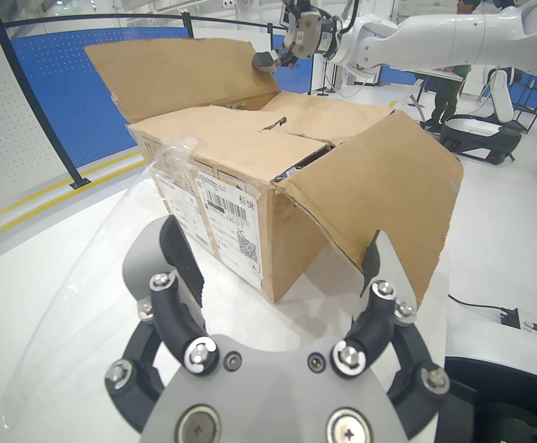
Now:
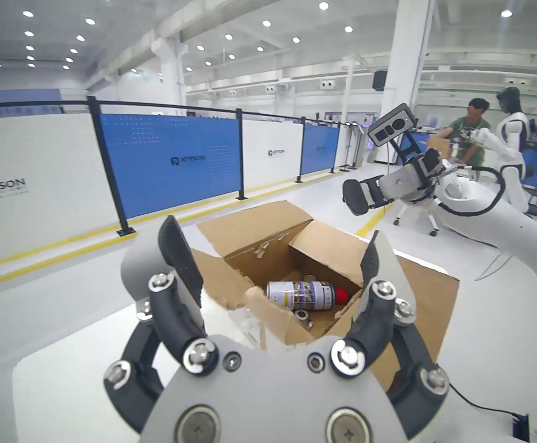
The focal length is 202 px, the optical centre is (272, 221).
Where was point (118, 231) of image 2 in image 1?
[71, 184]
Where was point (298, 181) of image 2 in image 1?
hidden
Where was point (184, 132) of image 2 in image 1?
hidden
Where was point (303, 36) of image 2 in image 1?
out of view
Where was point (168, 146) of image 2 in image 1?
hidden
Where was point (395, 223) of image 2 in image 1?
hidden
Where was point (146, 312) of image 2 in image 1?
on the gripper
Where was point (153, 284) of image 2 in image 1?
on the gripper
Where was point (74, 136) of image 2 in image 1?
out of view
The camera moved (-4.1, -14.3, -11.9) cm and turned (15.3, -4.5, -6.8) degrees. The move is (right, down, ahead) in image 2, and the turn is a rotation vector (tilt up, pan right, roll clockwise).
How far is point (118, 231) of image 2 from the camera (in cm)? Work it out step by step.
In image 1: (71, 184)
Lens distortion: too large to triangulate
Depth by eye: about 190.1 cm
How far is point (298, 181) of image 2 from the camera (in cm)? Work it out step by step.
In image 1: hidden, so can't triangulate
Depth by eye: about 392.7 cm
